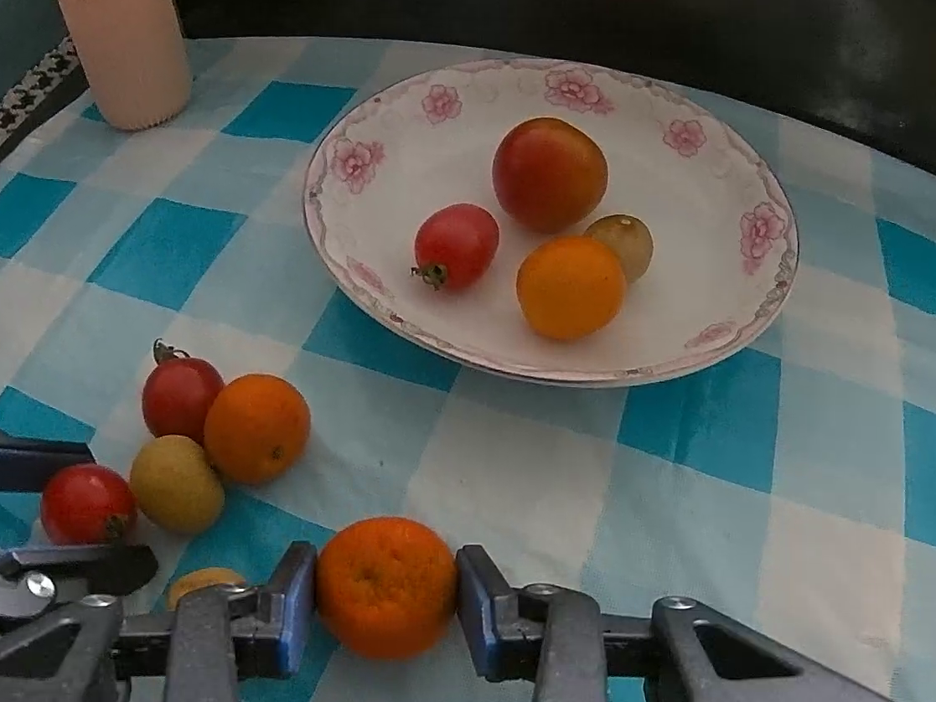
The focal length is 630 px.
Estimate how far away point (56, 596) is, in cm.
13.0
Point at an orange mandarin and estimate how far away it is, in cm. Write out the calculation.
Position in the image: (384, 586)
Endpoints: (386, 516), (386, 660)
Apparent size = 660 - 516 = 144 px
Actual size: about 3.1 cm
Distance = focal length * actual size / apparent size = 630 * 3.1 / 144 = 13.6 cm
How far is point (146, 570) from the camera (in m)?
0.165
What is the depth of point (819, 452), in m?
0.170
